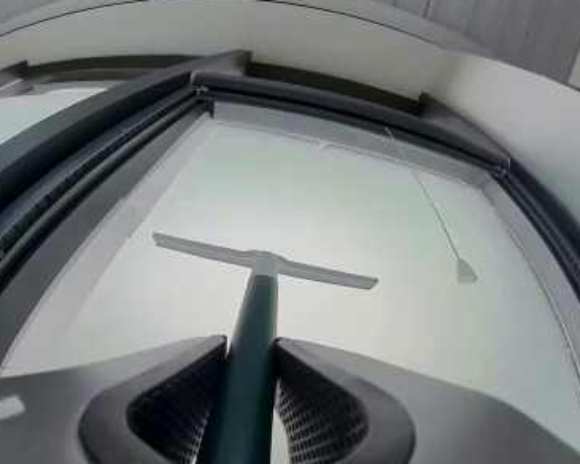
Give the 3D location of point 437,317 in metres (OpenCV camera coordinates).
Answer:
(0.176, 0.099, 0.260)

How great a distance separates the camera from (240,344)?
0.331ft

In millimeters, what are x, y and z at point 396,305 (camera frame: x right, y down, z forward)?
(121, 83, 260)

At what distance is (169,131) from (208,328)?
32.5 centimetres

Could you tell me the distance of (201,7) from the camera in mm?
811

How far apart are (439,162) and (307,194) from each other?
0.389 m

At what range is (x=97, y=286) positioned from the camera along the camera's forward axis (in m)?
0.188

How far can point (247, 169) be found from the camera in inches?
15.38

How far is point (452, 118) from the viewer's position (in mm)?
800

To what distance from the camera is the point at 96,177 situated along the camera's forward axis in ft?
0.700

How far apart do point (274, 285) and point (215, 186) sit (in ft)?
0.801

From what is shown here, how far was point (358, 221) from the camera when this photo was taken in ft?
1.160

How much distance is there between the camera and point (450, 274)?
0.318 m

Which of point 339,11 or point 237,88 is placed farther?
point 339,11

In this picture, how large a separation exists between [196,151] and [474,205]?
60.8 centimetres

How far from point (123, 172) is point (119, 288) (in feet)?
0.507

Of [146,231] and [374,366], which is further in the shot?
[146,231]

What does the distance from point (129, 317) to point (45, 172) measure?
17.5 cm

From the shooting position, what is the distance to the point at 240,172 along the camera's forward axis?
14.96 inches

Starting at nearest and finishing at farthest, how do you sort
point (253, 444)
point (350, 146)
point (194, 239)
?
point (253, 444), point (194, 239), point (350, 146)

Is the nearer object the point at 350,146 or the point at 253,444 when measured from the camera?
the point at 253,444

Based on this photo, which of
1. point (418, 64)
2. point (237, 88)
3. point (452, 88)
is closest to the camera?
point (237, 88)

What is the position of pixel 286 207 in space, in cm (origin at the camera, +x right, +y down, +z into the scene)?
(-0.4, -3.5, 34.1)
